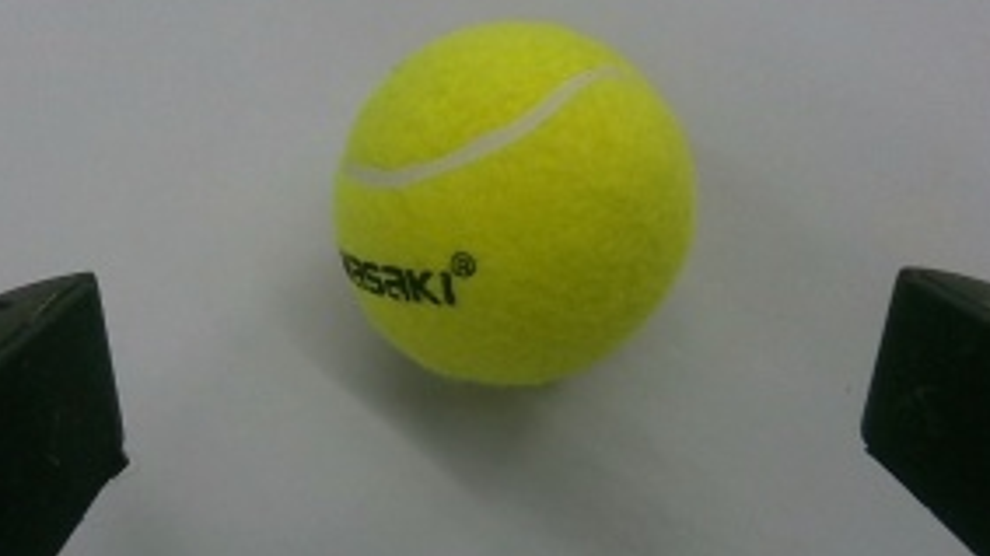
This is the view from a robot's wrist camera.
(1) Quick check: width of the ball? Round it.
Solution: 6 cm.
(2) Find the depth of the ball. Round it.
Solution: 11 cm.
